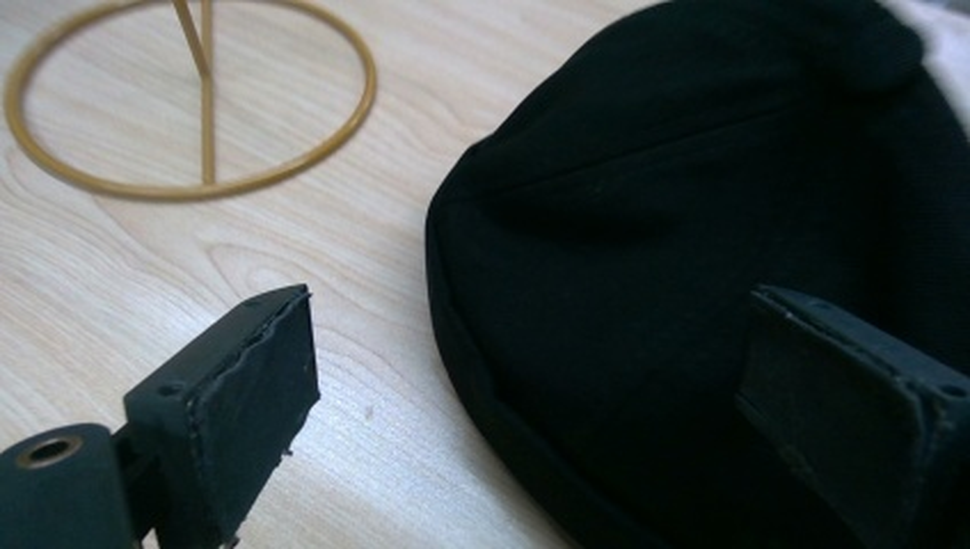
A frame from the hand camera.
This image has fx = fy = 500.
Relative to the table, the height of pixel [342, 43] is 0 cm.
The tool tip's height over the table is 7 cm.
